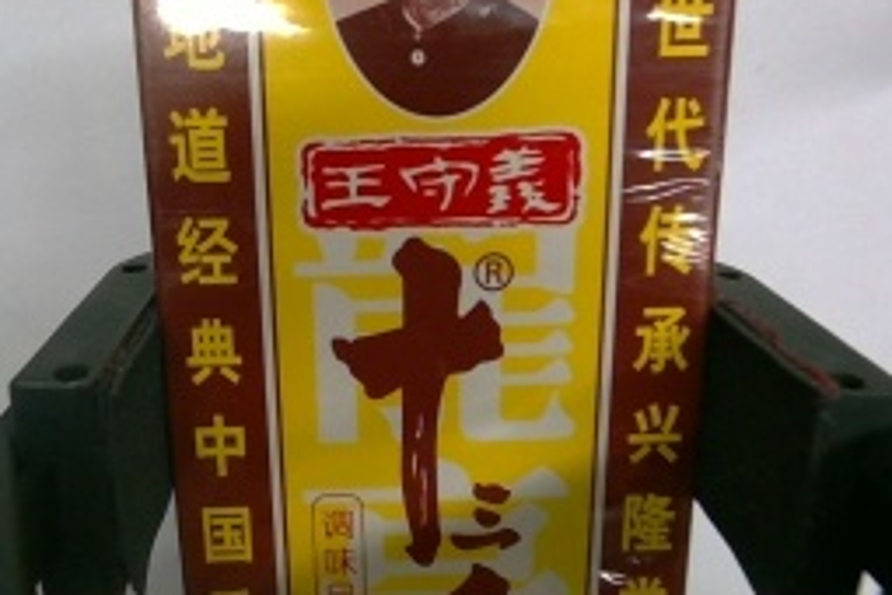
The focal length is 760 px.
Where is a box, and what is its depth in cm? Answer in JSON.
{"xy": [435, 8], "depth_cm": 7.2}
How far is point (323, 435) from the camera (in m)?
0.082
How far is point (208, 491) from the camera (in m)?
0.083
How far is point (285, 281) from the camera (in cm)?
7.8
